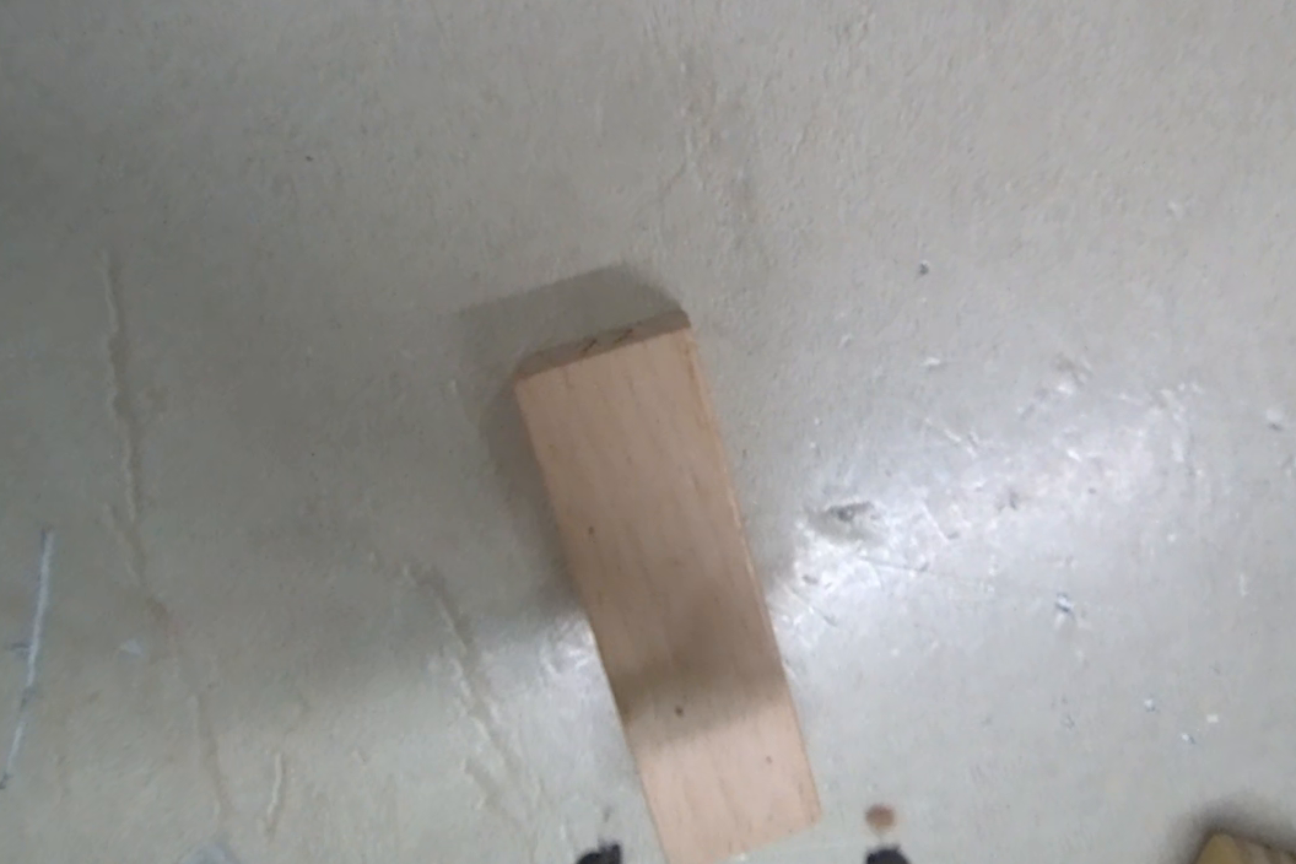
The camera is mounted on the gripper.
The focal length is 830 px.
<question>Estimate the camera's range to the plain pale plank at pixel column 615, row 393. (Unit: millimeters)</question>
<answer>109 millimeters from the camera.</answer>
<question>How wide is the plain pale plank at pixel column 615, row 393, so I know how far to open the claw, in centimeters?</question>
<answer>About 2.4 centimeters, judging by the image.</answer>
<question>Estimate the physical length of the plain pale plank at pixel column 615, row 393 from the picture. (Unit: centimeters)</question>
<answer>Probably 7.6 centimeters.</answer>
